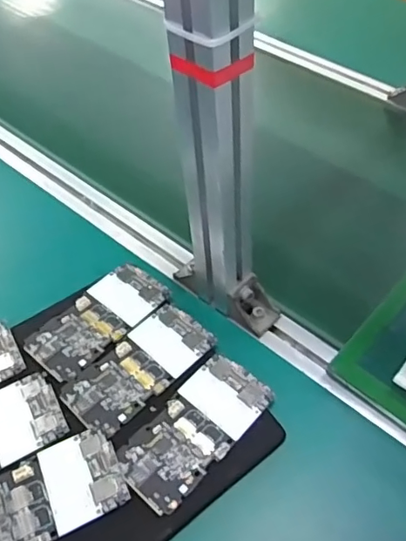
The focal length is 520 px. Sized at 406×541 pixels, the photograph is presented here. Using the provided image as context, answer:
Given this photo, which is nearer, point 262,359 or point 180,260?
point 262,359

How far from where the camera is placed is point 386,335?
0.468m

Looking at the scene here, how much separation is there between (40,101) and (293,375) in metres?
1.128

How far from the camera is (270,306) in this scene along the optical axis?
1.676 ft

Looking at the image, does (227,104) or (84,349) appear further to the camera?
(84,349)

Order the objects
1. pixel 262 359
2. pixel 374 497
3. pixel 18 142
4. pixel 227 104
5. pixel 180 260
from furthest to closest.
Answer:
pixel 18 142 → pixel 180 260 → pixel 262 359 → pixel 374 497 → pixel 227 104

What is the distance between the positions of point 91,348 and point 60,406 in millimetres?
58

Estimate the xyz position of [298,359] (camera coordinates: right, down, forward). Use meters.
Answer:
(0.090, 0.084, 0.482)

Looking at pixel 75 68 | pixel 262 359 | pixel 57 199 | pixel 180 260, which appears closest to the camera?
pixel 262 359

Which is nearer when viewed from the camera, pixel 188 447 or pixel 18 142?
pixel 188 447

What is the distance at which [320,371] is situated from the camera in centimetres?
47.0

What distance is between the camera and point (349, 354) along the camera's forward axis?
46.8cm

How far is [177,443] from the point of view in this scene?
42.4 centimetres

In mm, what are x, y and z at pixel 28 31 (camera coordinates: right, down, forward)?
(-404, -561, 1277)

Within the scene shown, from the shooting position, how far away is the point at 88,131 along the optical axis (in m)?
1.370

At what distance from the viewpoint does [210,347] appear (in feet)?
1.568

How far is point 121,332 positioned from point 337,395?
20.7 centimetres

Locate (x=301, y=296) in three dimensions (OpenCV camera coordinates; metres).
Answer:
(0.108, 0.028, 0.553)

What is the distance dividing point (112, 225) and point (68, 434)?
0.841ft

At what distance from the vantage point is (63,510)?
0.400m

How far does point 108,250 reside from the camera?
0.596 metres

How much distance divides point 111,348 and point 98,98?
1003 mm

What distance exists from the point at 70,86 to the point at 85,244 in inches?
33.78
